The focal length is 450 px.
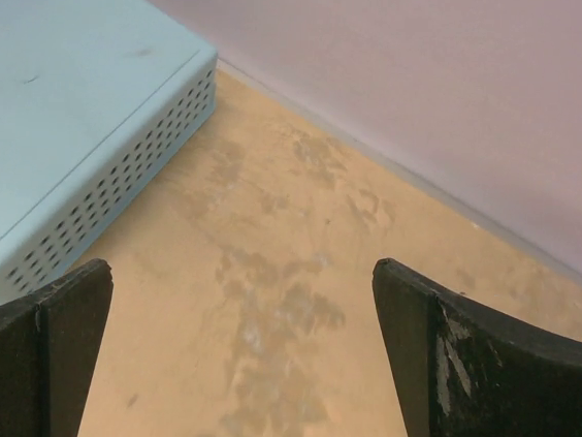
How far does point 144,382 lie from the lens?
1.103 ft

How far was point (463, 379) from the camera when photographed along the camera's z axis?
93 millimetres

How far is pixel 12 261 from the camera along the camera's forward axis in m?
0.27

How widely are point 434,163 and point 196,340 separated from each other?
0.31m

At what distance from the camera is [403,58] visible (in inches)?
16.80

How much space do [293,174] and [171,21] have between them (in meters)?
0.18

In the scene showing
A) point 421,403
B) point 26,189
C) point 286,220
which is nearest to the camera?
point 421,403

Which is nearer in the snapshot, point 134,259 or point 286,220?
point 134,259

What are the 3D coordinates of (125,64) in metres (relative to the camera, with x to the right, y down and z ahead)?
(-0.135, -0.125, 0.352)

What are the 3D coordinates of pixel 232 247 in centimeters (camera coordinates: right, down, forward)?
(-5.4, 2.6, 40.9)

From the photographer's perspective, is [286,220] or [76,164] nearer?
[76,164]

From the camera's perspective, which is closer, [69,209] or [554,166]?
[69,209]

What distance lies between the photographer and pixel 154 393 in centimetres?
33.6

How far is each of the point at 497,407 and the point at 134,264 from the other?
0.34 meters

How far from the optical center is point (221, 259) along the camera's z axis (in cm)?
40.0

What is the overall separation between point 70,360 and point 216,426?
0.26 meters

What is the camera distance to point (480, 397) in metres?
0.09

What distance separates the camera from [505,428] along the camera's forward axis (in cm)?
7.8

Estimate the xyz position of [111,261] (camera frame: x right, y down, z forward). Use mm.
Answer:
(-152, 37, 366)

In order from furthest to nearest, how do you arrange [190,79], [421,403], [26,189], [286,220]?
[286,220] > [190,79] > [26,189] > [421,403]

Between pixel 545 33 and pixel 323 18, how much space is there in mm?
184

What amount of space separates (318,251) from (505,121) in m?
0.21

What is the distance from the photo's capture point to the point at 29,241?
27.8 centimetres
